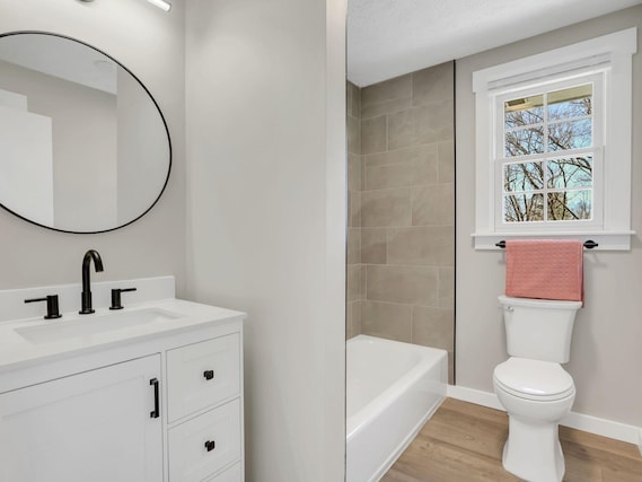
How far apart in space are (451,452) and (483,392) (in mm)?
713

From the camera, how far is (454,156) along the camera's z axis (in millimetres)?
2652

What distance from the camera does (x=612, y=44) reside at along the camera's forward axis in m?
2.13

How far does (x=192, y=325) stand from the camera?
1.17 metres

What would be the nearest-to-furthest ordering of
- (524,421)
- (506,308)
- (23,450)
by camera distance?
(23,450)
(524,421)
(506,308)

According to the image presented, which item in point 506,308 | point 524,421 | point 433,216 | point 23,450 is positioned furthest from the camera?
point 433,216

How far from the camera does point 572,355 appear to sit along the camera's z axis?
229 centimetres

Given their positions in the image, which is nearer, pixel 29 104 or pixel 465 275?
pixel 29 104

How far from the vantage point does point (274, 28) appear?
1.40 metres

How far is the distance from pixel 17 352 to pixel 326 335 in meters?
0.91

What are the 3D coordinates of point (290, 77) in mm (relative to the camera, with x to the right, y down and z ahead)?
(-120, -636, 1356)

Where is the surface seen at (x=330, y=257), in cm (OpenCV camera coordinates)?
(3, 6, 129)

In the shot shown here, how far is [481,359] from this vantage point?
259 centimetres

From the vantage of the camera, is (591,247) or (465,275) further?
(465,275)

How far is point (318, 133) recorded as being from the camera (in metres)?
1.28

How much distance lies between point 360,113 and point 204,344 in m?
2.50

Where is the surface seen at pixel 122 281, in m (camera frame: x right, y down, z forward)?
(-0.89, 0.18, 1.52)

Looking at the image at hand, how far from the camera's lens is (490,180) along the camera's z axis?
2.55 m

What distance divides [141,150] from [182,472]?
1.33 m

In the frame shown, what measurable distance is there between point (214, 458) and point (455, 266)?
2080 millimetres

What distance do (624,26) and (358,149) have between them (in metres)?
1.79

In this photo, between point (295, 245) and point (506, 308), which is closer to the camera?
point (295, 245)

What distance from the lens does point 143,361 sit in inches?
41.4
